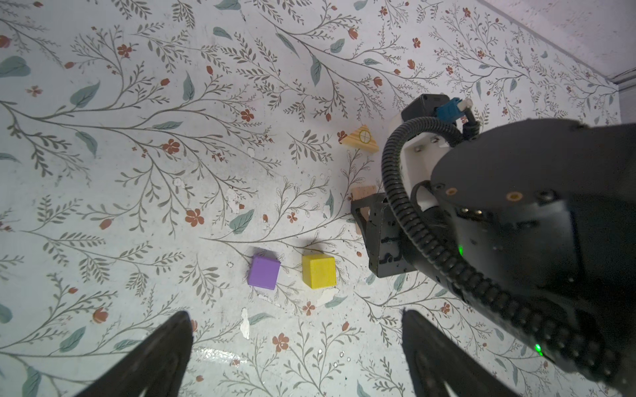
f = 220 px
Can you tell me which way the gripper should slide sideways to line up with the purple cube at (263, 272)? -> left
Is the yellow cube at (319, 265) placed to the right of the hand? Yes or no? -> yes
